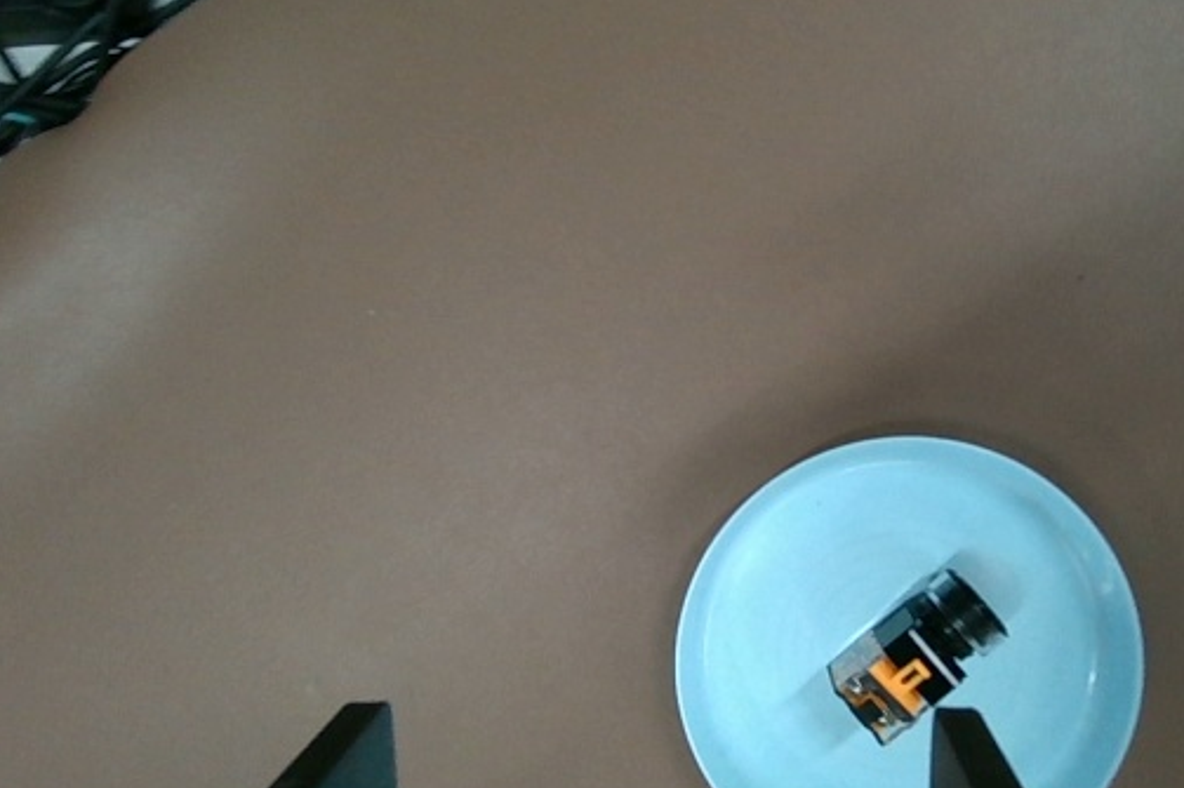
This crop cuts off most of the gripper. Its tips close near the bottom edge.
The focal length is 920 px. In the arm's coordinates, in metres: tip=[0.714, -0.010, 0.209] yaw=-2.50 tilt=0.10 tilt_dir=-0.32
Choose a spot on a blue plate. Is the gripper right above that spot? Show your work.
Blue plate: at (857, 521)
Going straight down, the gripper lands at: (725, 562)
Gap right in the picture ≈ 0.054 m
Gap up in the picture ≈ 0.015 m
Picture right, in the arm's axes = (cos(yaw), sin(yaw)) = (cos(-2.50), sin(-2.50)) = (-0.801, -0.598)
Picture up, in the arm's axes = (-sin(yaw), cos(yaw)) = (0.598, -0.801)
Move = gap right × picture right + gap up × picture up = 0.054 × (-0.801, -0.598) + 0.015 × (0.598, -0.801) = (-0.034, -0.044) m
New position = tip + move = (0.714, -0.010) + (-0.034, -0.044) = (0.680, -0.054) m
Length of the move = √((-0.034)² + (-0.044)²) = 0.056 m
Lined up (within 0.02 m)? 0.056 ≥ 0.02, so no
